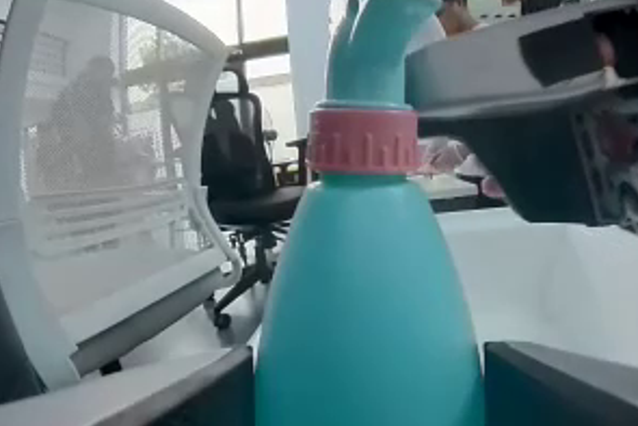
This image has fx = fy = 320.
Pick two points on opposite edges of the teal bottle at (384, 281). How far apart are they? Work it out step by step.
True size ≈ 5.6 cm
Edges: (273, 281), (457, 281)
Size in pixels = 457 - 273 = 184 px
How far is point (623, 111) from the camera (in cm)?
12.6
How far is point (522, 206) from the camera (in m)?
0.166
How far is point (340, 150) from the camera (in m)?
0.094
